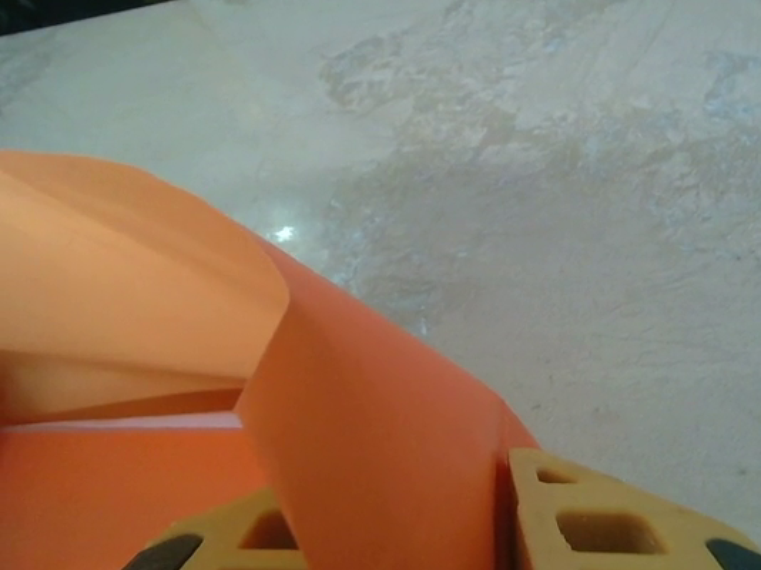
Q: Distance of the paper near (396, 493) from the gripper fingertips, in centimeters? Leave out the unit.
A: 2.9
